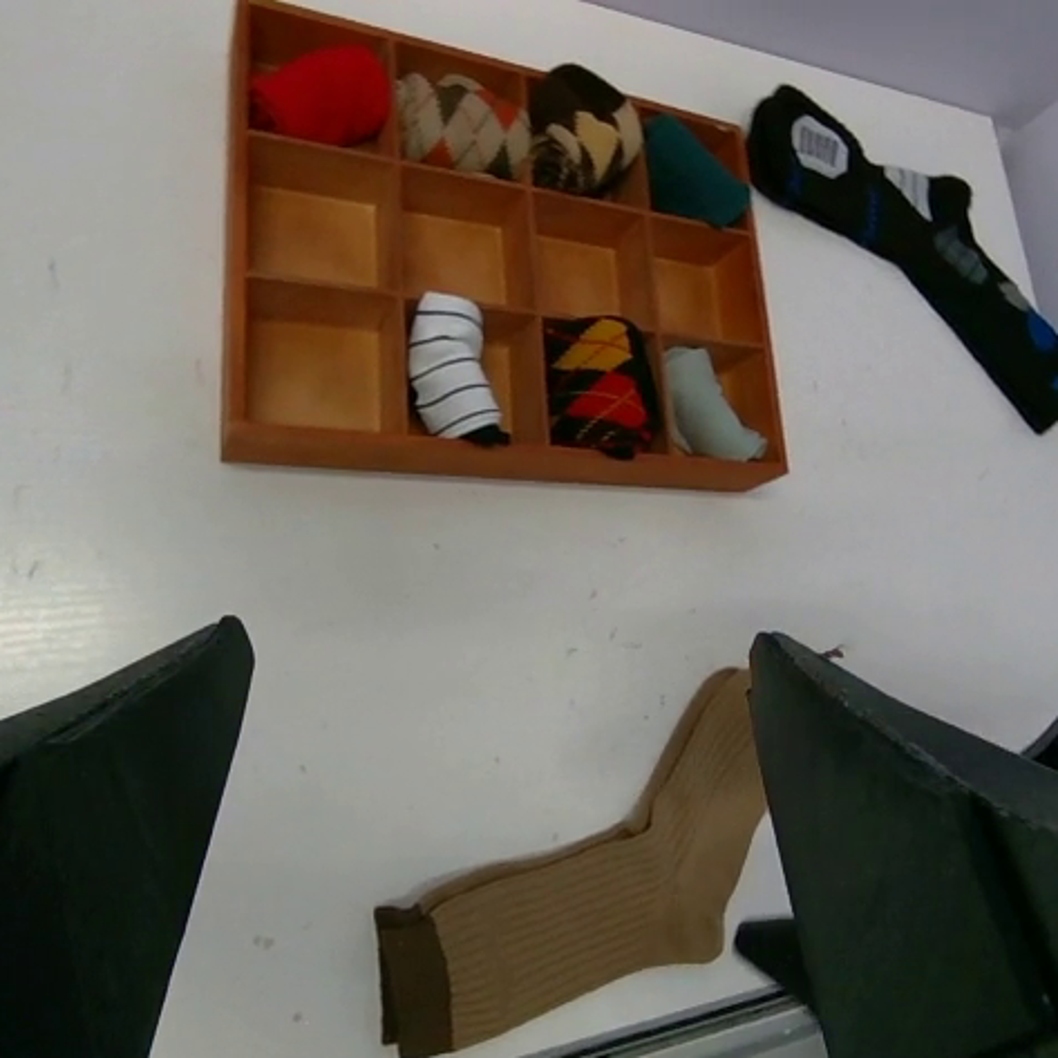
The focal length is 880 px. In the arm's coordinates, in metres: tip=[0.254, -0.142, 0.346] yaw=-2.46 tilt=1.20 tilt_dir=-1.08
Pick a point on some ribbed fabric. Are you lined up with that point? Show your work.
Ribbed fabric: pixel (531, 933)
Where the gripper would land, going straight down: (234, 739)
Error right in the picture ≈ 0.164 m
Error up in the picture ≈ -0.098 m
Picture right, in the arm's axes = (cos(yaw), sin(yaw)) = (cos(-2.46), sin(-2.46)) = (-0.777, -0.630)
Picture up, in the arm's axes = (-sin(yaw), cos(yaw)) = (0.630, -0.777)
Move = error right × picture right + error up × picture up = 0.164 × (-0.777, -0.630) + (-0.098) × (0.630, -0.777) = (-0.189, -0.027) m
Goal = tip + move = (0.254, -0.142) + (-0.189, -0.027) = (0.065, -0.169) m
Distance to move = √((-0.189)² + (-0.027)²) = 0.191 m
Lined up (within 0.02 m)? 0.191 ≥ 0.02, so no
